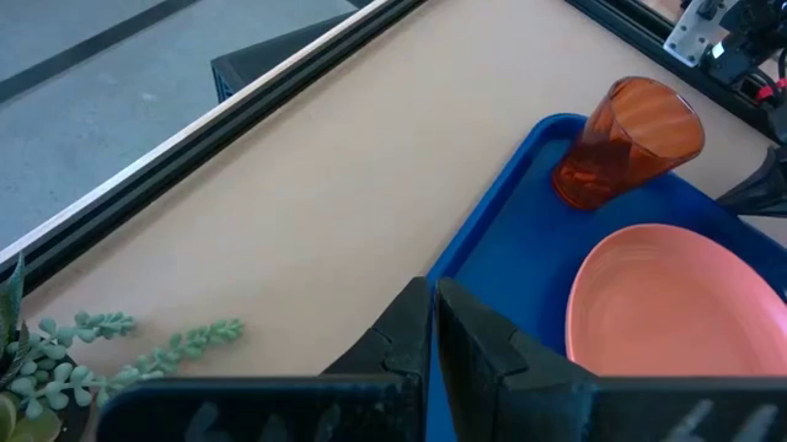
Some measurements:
If you guide a person sharing the camera's view toward the cup by clock directions, with 12 straight ahead, is it closer to 3 o'clock or 9 o'clock? -> 3 o'clock
Does the cup lie within pixel columns 0 to width / 2? -> no
